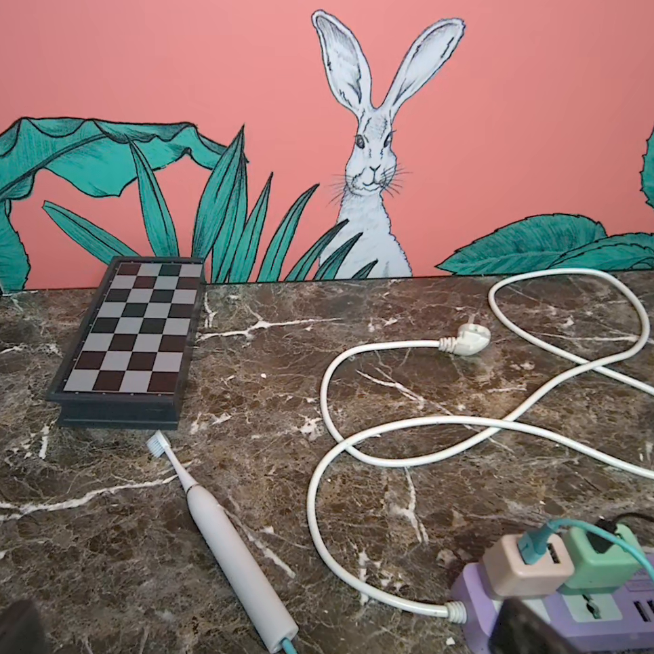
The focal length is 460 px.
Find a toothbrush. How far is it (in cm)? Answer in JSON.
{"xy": [277, 629], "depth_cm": 31.1}
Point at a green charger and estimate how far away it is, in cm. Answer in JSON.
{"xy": [607, 567], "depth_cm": 28.6}
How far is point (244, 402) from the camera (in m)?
0.483
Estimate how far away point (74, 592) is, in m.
0.351
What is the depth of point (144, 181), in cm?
57.4
